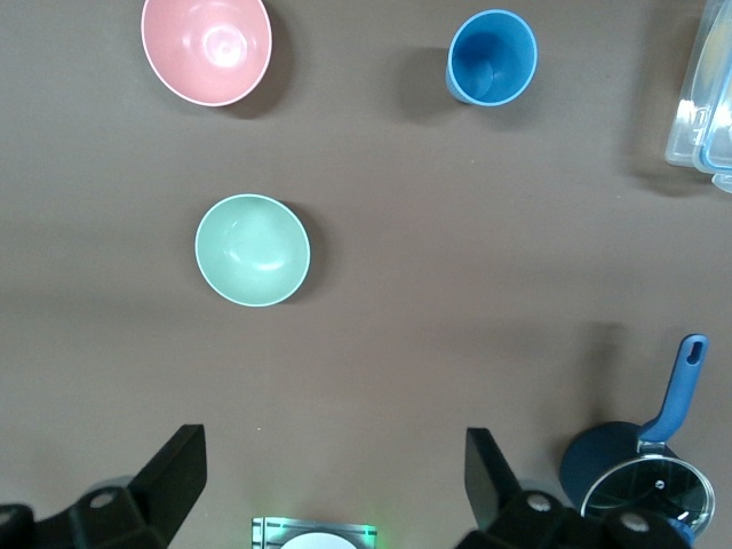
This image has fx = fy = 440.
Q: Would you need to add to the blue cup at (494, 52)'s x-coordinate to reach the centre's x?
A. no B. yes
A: A. no
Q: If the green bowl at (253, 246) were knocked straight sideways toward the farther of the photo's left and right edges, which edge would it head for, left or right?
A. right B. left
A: A. right
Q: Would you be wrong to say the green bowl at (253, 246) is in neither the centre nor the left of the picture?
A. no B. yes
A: B. yes
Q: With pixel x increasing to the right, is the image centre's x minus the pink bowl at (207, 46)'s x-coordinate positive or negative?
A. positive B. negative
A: A. positive
